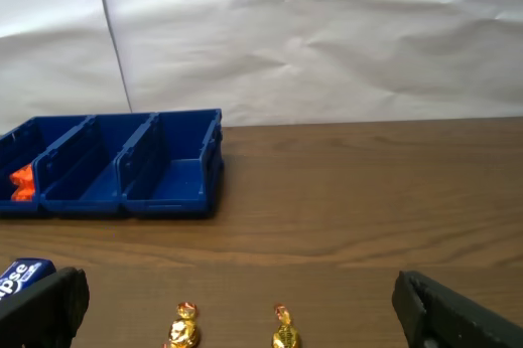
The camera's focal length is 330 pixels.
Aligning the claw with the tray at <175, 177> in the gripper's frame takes 10.1 cm to the left and 15.2 cm down.
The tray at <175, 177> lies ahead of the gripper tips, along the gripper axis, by 32.2 cm.
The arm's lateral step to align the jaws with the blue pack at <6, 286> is 20.9 cm to the left.
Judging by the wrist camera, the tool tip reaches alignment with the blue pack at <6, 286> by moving down.
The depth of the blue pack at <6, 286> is 28.4 cm.
